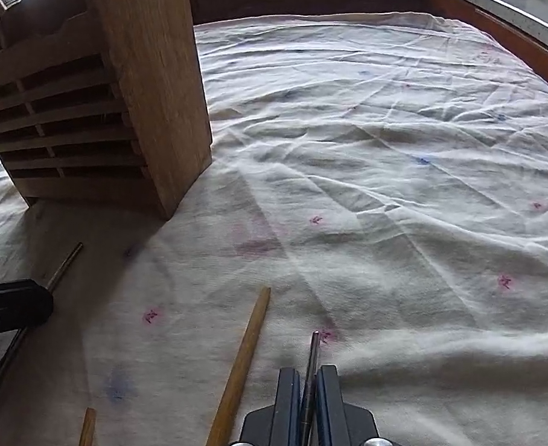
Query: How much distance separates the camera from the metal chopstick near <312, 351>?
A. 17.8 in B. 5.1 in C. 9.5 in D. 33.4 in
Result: B
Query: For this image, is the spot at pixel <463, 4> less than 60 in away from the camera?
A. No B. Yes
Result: B
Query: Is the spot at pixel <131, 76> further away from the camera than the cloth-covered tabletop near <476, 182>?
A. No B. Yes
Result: A
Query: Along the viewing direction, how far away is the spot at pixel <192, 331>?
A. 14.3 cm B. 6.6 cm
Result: A
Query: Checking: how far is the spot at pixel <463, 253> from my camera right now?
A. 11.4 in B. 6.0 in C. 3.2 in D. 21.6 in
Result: B
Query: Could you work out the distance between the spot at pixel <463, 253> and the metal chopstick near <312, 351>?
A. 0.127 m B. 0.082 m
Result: B
